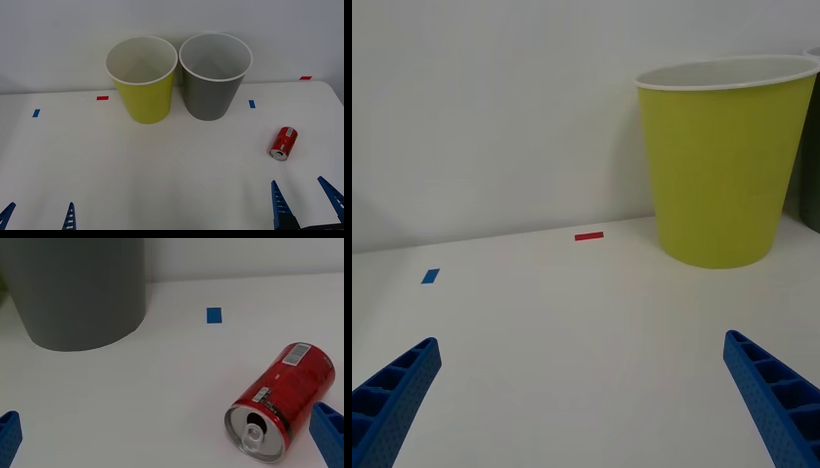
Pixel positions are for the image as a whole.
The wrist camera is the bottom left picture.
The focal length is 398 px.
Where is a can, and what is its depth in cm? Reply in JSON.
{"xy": [282, 401], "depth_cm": 30.0}
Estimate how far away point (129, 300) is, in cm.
47.2
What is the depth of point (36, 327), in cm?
46.0
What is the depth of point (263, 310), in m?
0.511
